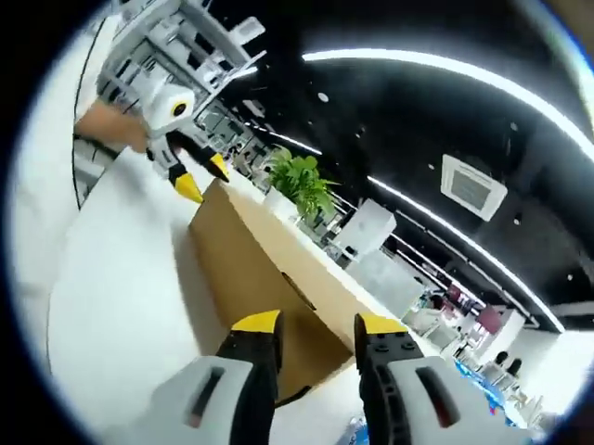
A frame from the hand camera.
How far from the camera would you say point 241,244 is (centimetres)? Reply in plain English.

18.0 cm or so.

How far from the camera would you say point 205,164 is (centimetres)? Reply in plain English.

26.0 cm or so.

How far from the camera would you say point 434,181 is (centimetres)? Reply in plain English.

276.6 cm or so.

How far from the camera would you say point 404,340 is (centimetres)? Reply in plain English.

7.0 cm or so.

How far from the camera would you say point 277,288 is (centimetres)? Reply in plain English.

14.0 cm or so.

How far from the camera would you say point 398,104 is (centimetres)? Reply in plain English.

203.2 cm or so.

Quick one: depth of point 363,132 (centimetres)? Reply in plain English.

306.4 cm.

